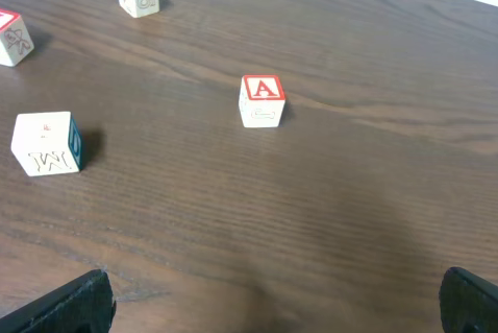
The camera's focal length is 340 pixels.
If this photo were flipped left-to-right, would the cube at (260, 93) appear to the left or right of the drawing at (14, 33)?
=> left
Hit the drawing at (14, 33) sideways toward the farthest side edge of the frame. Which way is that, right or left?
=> right
